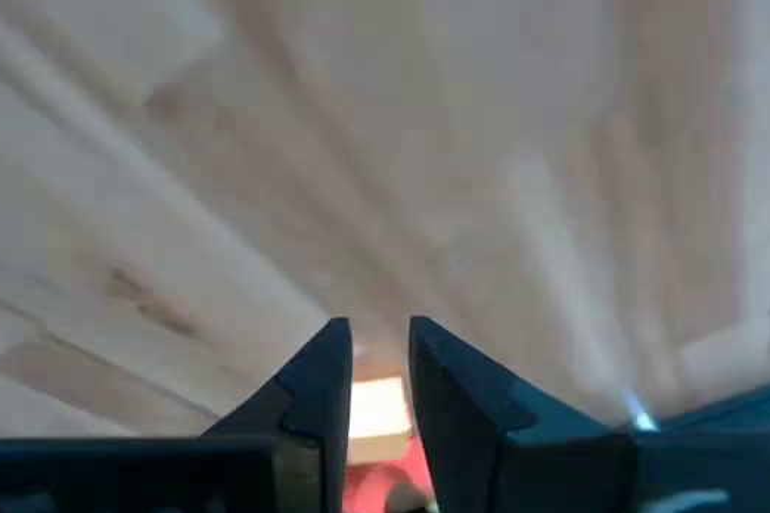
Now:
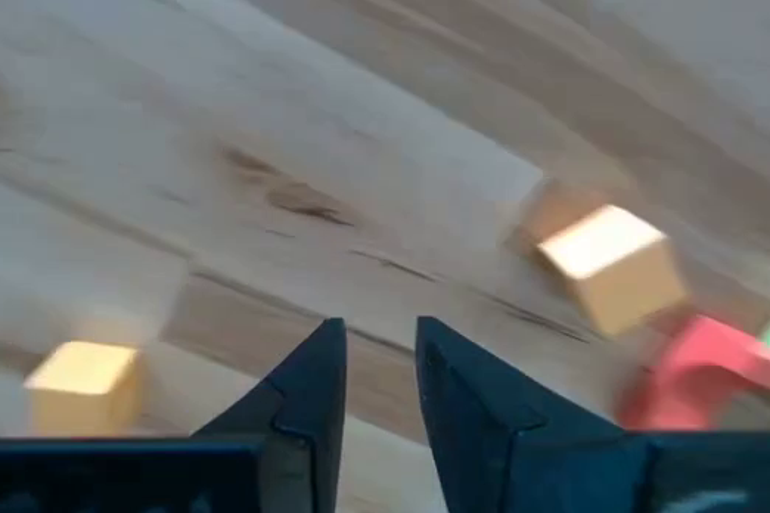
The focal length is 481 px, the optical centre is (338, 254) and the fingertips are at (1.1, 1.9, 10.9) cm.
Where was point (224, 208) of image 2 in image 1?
[91, 303]
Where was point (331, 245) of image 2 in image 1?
[183, 349]
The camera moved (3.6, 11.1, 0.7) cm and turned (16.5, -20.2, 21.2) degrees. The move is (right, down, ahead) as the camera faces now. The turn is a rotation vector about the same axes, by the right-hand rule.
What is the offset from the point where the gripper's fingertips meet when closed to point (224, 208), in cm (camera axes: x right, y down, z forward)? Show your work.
Same point in image 1: (91, 303)
Lens distortion: small
With the camera's turn undone = (91, 303) rotated by (-16.5, 20.2, -21.2) degrees = (322, 494)
Shift in y = 494 - 208 = 286 px
Pixels from centre = 494 - 254 = 240 px
Depth = (focal length · move down - pixels from centre · move ahead) / shift = (481 · 11.1 - 240 · 0.7) / 286 = (5339.1 - 168) / 286 = 5171.1 / 286 = 18.1 cm
Right of the camera = (x - centre x) · depth / focal length = (224 - 338) · 18.1 / 481 = -4.3 cm
Down from the camera = (y - centre y) · depth / focal length = (208 - 254) · 18.1 / 481 = -1.7 cm
From the fingertips = (right, down, depth) - fingertips = (-4.3, -1.7, 18.1) - (1.1, 1.9, 10.9) = (-5.4, -3.6, 7.2) cm
Between the fingers? no
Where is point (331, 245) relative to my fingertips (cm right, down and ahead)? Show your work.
Same point in image 1: (183, 349)
Lens distortion: small
With the camera's turn undone = (183, 349) rotated by (-16.5, 20.2, -21.2) degrees = (423, 521)
Shift in y = 521 - 245 = 276 px
Pixels from centre = 521 - 254 = 267 px
Depth = (focal length · move down - pixels from centre · move ahead) / shift = (481 · 11.1 - 267 · 0.7) / 276 = (5339.1 - 186.9) / 276 = 5152.2 / 276 = 18.7 cm
Right of the camera = (x - centre x) · depth / focal length = (331 - 338) · 18.7 / 481 = -0.3 cm
Down from the camera = (y - centre y) · depth / focal length = (245 - 254) · 18.7 / 481 = -0.3 cm
From the fingertips = (right, down, depth) - fingertips = (-0.3, -0.3, 18.7) - (1.1, 1.9, 10.9) = (-1.4, -2.2, 7.8) cm
Between the fingers? no
